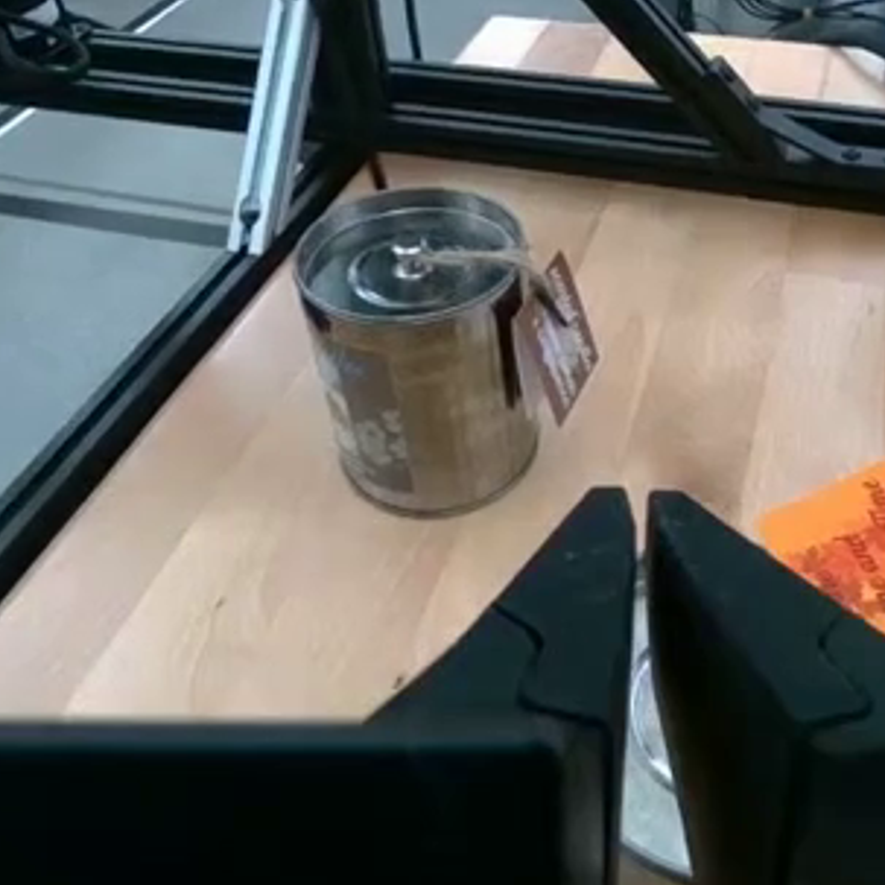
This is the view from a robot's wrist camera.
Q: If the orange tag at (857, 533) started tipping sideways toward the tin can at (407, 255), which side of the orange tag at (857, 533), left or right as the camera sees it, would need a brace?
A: left
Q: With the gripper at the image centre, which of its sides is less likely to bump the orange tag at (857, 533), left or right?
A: left
